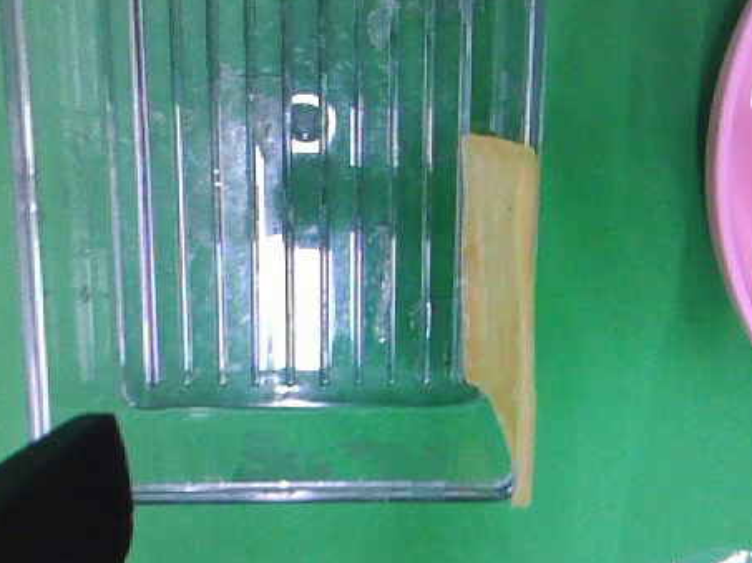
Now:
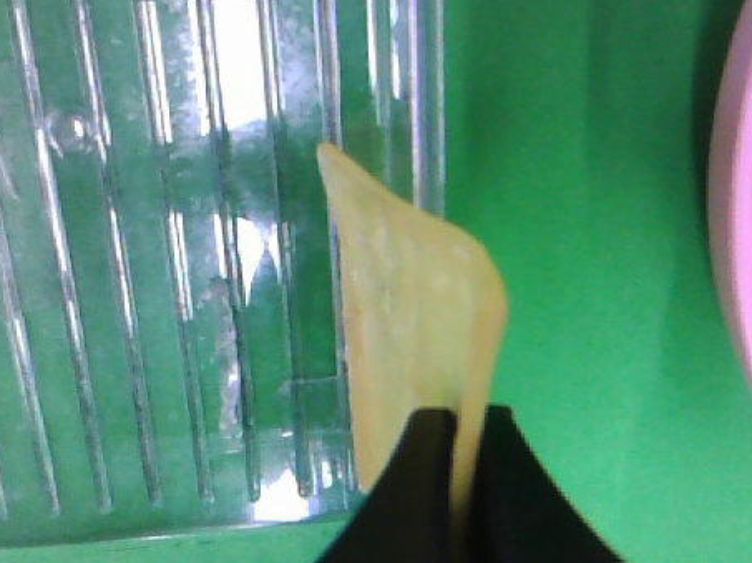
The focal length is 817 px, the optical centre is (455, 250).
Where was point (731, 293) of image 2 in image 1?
[719, 234]
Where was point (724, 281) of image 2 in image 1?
[716, 230]
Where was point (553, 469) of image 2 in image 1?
[599, 381]
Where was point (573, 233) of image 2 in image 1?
[617, 207]
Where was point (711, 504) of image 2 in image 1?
[714, 420]
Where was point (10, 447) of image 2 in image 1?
[237, 331]
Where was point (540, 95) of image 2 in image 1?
[598, 113]
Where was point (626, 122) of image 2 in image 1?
[654, 133]
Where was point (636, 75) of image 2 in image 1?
[661, 103]
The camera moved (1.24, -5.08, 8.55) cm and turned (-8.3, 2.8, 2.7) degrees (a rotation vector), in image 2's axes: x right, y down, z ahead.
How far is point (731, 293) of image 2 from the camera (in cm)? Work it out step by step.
Same point in image 1: (719, 234)
Lens distortion: small
Corrected for the turn = (719, 234) rotated by (8.3, -2.8, -2.7) degrees = (675, 104)
Disparity in y = 104 - 293 = -189 px
Pixels from centre = 104 - 250 = -146 px
Depth = (focal length * move down - pixels from centre * move ahead) / disparity = (817 * (-5.08) - (-146) * 8.55) / (-189) = (-4150.36 - (-1248.3)) / (-189) = -2902.06 / (-189) = 15.4 cm
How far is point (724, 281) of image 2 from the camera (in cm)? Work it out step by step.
Same point in image 1: (716, 230)
Lens distortion: small
Corrected for the turn = (716, 230) rotated by (8.3, -2.8, -2.7) degrees = (672, 100)
Disparity in y = 100 - 281 = -181 px
Pixels from centre = 100 - 250 = -150 px
Depth = (focal length * move down - pixels from centre * move ahead) / disparity = (817 * (-5.08) - (-150) * 8.55) / (-181) = (-4150.36 - (-1282.5)) / (-181) = -2867.86 / (-181) = 15.8 cm
